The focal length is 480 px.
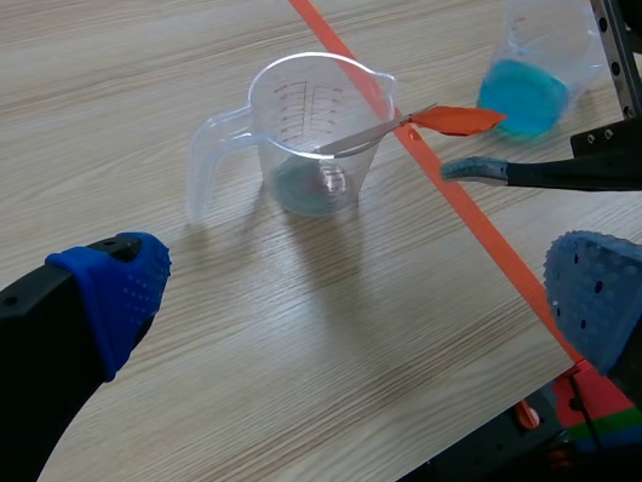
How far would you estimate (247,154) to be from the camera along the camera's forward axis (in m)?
0.383

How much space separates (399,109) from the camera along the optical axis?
16.82 inches

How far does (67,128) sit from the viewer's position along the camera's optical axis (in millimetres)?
378

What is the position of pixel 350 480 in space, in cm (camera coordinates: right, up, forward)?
(1.7, -13.6, 27.2)

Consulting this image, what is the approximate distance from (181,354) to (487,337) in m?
0.202

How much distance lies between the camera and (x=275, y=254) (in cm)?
33.9

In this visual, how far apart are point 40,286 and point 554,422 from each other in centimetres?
33.0

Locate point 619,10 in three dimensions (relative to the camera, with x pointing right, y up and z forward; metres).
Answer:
(0.129, 0.100, 0.202)

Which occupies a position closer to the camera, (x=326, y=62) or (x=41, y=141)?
(x=326, y=62)

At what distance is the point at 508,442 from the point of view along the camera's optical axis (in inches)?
11.83

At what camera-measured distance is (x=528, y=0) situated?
0.391 metres

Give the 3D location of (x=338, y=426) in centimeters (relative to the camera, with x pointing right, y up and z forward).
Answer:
(1.0, -11.1, 28.6)

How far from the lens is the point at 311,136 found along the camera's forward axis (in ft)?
1.243

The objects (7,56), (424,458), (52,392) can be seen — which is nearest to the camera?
(52,392)

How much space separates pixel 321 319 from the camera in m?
0.319

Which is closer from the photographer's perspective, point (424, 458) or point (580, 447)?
point (424, 458)

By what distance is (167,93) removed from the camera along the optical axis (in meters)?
0.409

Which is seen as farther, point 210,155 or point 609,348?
point 210,155

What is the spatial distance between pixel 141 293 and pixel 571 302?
9.3cm

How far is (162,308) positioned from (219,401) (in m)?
0.072

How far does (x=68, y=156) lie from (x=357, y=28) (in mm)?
303

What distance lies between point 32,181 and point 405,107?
311 millimetres

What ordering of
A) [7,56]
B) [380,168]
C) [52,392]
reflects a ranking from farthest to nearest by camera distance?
[7,56] > [380,168] > [52,392]
